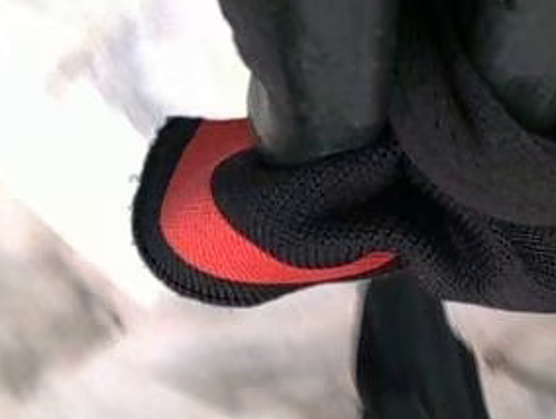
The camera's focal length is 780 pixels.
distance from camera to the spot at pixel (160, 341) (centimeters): 113.0
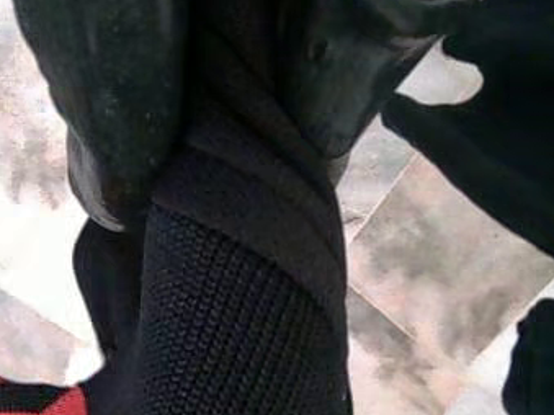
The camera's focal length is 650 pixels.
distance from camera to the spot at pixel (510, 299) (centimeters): 102.0
